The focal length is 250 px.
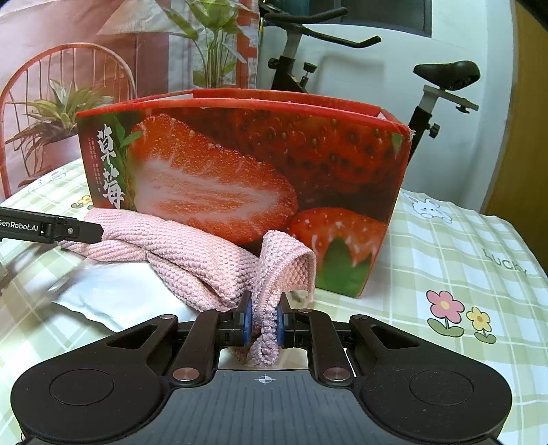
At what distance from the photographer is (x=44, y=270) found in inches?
7.26

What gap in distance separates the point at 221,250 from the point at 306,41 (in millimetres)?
1351

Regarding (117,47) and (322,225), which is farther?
(117,47)

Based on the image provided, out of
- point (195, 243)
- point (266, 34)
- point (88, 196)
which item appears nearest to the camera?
point (195, 243)

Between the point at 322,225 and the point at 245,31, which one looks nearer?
the point at 322,225

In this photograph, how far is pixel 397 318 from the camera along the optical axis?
168mm

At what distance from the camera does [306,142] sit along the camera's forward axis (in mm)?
137

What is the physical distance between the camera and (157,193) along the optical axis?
20.4 centimetres

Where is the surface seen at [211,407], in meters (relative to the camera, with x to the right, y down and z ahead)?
(-0.011, 0.036, 0.046)

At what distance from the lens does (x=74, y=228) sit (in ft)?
0.579

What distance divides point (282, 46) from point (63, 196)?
3.813 feet

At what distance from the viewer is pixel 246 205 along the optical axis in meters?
0.175

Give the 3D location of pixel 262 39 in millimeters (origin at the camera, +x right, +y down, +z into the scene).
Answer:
(-3, -1014, 1007)

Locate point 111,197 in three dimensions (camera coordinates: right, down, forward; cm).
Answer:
(-16.0, -4.4, 23.5)

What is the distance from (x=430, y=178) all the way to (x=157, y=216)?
1181 millimetres

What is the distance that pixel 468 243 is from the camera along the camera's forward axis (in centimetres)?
25.5

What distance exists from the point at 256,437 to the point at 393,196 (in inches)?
5.48

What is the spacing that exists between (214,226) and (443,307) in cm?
20.5

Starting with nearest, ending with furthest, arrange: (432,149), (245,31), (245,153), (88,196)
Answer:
(245,153), (88,196), (245,31), (432,149)

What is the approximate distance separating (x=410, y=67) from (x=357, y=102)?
915 mm

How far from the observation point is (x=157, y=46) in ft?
1.756

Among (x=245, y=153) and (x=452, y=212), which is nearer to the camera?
(x=245, y=153)

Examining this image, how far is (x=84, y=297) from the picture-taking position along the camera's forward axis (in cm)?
15.1
